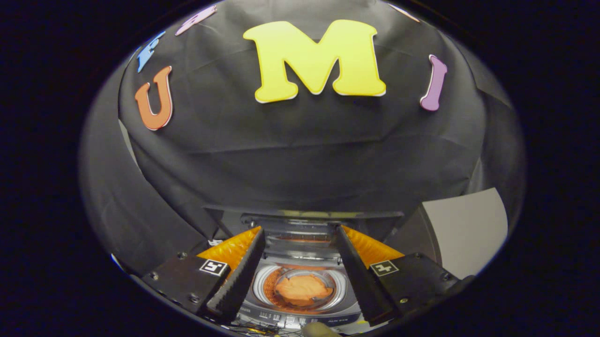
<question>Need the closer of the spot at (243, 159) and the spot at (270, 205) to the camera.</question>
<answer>the spot at (243, 159)</answer>
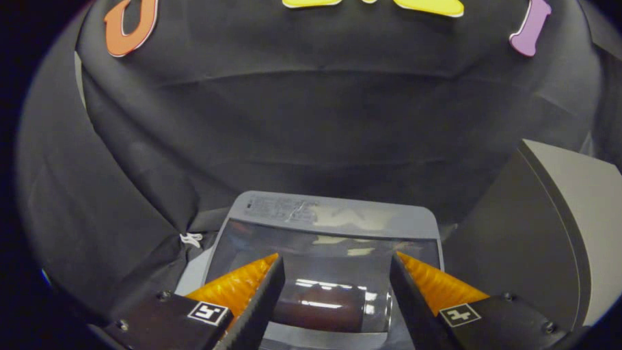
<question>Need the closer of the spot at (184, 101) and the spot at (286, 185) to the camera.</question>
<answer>the spot at (184, 101)</answer>
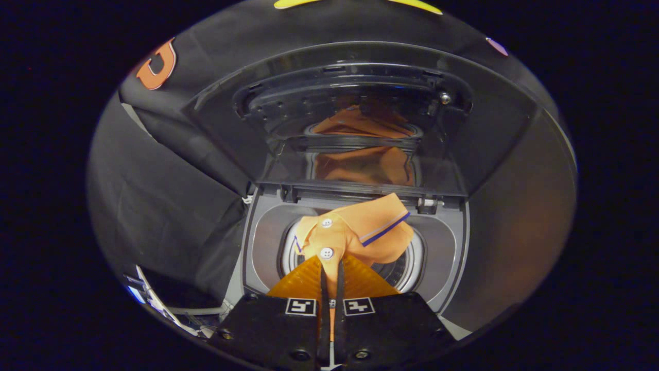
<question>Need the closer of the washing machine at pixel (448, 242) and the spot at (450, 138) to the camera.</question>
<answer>the spot at (450, 138)</answer>
